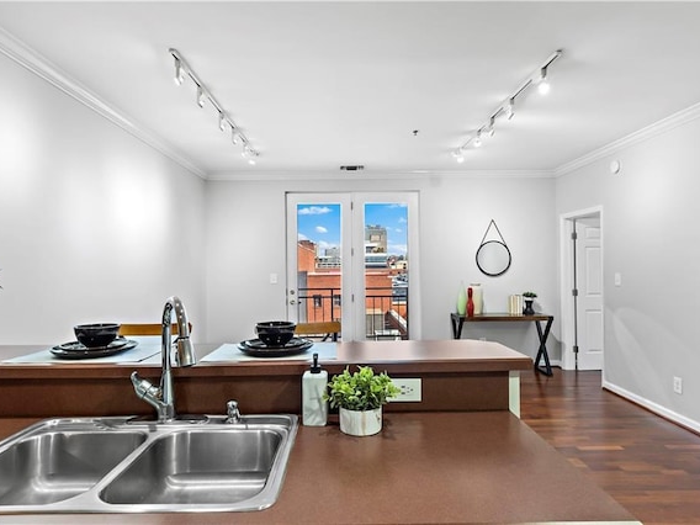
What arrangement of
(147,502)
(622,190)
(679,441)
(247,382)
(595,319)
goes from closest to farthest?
1. (147,502)
2. (247,382)
3. (679,441)
4. (622,190)
5. (595,319)

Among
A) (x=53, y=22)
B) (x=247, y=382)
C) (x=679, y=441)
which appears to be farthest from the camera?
(x=679, y=441)

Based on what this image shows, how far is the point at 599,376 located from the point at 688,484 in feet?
8.92

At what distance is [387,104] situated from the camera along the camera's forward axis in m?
3.22

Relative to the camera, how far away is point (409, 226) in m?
5.67

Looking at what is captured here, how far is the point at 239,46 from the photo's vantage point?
2324mm

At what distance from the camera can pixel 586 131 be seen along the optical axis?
401cm

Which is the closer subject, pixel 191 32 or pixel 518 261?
pixel 191 32

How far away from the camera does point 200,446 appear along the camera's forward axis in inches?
46.7

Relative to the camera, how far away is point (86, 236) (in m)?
2.89

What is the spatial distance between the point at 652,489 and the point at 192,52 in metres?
3.55

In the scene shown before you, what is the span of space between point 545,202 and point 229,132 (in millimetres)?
4021

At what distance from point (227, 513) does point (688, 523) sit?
2.54m

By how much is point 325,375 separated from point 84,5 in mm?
1970

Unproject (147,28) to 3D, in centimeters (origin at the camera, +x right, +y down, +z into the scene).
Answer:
(-99, -114, 214)

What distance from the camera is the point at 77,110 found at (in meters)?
2.79

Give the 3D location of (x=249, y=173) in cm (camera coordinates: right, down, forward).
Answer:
(-126, -112, 550)

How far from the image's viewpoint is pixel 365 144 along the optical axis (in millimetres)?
4302

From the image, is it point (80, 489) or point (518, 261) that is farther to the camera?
point (518, 261)

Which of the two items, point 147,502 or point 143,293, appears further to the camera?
point 143,293

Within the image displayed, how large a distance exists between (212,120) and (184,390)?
2741 millimetres

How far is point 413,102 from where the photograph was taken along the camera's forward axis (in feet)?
10.5

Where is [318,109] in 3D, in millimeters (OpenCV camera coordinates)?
(-235, -1138, 3278)
